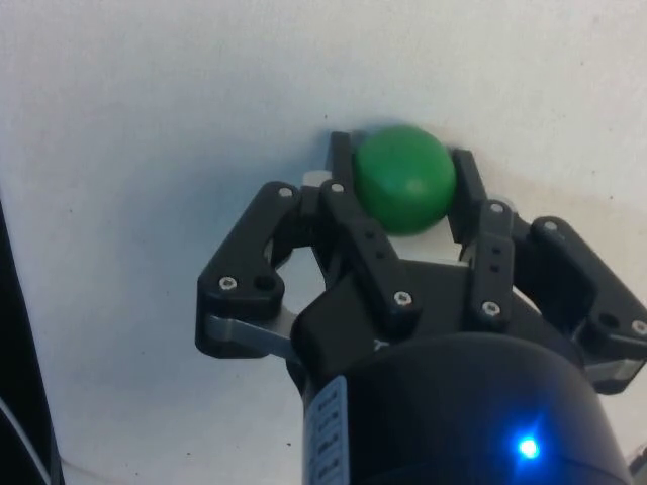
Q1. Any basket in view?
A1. no

